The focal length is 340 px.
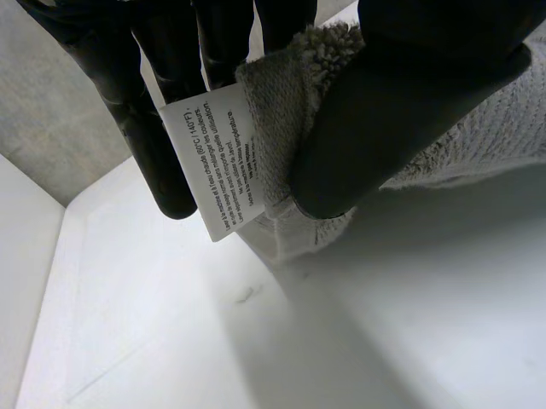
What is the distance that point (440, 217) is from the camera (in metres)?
0.243

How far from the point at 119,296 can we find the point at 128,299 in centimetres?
2.0

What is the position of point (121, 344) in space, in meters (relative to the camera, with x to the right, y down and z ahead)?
(-0.144, 0.130, 0.314)

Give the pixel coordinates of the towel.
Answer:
[290,127]

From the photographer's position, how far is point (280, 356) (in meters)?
0.225

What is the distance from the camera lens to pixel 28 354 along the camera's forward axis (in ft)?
1.263

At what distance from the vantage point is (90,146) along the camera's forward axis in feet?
2.317

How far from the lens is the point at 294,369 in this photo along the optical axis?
0.214 metres

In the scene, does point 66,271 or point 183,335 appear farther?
point 66,271

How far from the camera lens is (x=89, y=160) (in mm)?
717

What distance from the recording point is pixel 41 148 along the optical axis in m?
0.672

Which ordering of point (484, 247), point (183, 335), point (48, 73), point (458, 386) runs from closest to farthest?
point (458, 386) < point (484, 247) < point (183, 335) < point (48, 73)

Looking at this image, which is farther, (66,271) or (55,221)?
(55,221)

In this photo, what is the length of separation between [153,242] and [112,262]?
7.0 centimetres

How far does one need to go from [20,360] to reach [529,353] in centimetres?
47.1

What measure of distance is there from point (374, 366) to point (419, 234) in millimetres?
99

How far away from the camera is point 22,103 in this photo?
0.628 meters

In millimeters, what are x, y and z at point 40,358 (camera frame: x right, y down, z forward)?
(-259, 168, 368)

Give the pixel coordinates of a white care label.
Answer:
[221, 166]
